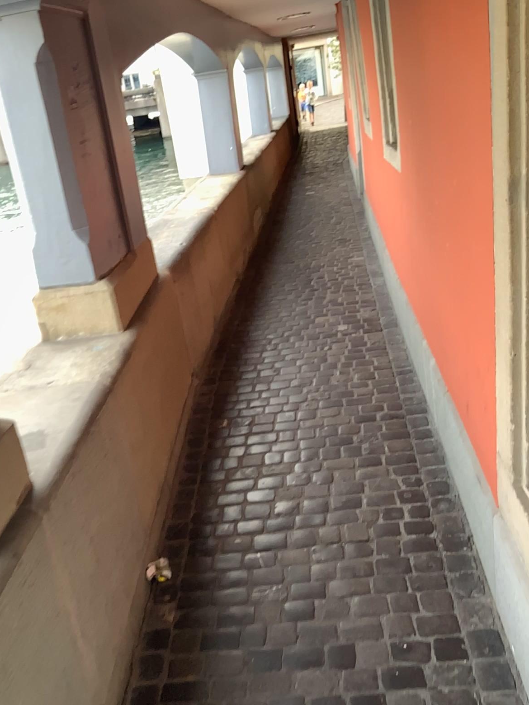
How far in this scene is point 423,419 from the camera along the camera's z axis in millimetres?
3106

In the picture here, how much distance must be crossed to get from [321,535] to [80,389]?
96cm

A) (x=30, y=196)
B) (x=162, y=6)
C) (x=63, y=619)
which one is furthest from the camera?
(x=162, y=6)

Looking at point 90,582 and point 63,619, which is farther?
point 90,582

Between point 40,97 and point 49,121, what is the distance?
0.26 ft

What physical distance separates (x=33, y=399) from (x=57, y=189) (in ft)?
2.61

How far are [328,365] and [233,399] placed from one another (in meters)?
0.57

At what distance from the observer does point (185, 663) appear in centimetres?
199

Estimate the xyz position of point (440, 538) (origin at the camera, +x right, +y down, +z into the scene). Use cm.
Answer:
(57, 60, 235)

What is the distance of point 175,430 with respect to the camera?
3.14m

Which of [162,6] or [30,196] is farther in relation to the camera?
[162,6]

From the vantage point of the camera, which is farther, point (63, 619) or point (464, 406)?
point (464, 406)

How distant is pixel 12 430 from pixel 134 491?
797mm

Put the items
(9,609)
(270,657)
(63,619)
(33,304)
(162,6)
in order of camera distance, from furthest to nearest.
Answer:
(162,6), (33,304), (270,657), (63,619), (9,609)

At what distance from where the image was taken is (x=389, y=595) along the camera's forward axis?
213 centimetres

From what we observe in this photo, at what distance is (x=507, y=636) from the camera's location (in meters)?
1.76

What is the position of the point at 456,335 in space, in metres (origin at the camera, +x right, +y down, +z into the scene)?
(0.60, -0.05, 2.29)

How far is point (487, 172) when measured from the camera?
5.52 feet

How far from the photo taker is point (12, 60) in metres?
2.32

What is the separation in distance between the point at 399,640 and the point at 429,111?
1572 mm

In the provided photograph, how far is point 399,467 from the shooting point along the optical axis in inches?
109

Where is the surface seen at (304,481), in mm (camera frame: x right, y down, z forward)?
(154, 496, 2794)

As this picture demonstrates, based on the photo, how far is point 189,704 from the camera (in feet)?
6.09
